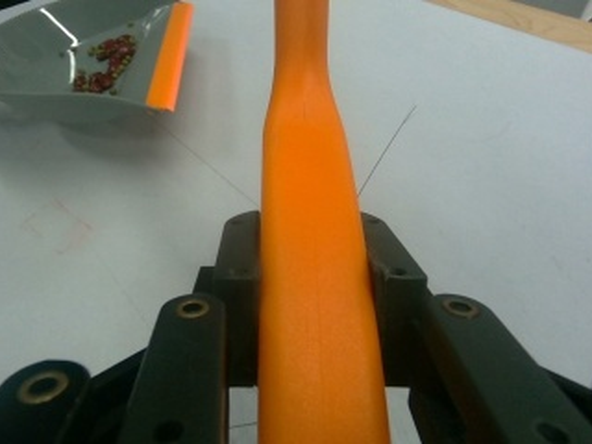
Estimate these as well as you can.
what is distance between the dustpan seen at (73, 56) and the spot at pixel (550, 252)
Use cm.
About 37.0 cm apart.

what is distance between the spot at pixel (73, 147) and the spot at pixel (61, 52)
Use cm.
About 9.6 cm apart.

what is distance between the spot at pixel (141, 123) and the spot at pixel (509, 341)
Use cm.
About 29.9 cm apart.

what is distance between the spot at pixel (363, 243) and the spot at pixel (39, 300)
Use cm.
About 19.8 cm apart.

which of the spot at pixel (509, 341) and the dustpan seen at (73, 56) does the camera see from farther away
That's the dustpan seen at (73, 56).

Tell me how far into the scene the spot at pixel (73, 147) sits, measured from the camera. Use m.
The camera is 0.288 m from the spot at pixel (73, 147).

